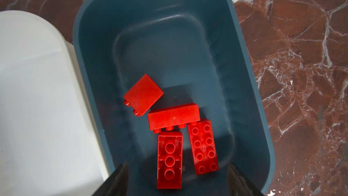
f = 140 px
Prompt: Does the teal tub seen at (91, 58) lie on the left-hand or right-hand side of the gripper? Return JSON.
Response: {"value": "left"}

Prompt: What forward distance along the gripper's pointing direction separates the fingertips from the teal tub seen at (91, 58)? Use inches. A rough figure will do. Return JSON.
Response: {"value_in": 3}

